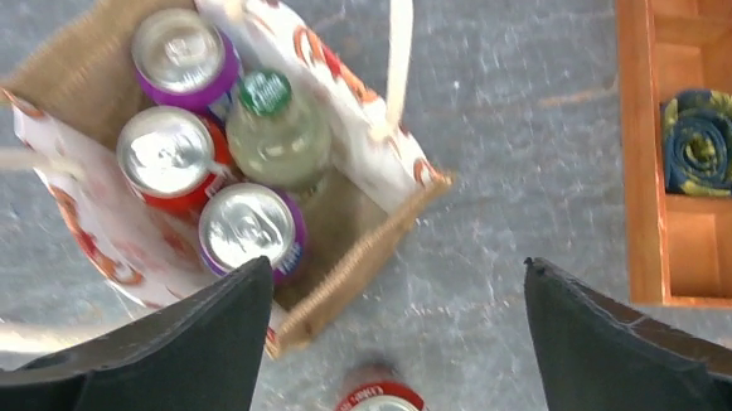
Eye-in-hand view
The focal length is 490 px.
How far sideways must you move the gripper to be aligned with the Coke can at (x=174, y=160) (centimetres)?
13.3 centimetres to the left
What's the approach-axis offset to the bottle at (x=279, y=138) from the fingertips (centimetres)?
about 13.2 centimetres
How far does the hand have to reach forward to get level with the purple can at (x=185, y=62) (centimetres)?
about 18.7 centimetres
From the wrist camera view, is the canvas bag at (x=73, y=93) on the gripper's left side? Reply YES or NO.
YES
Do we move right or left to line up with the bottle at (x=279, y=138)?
left
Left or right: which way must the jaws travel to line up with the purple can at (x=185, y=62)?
left
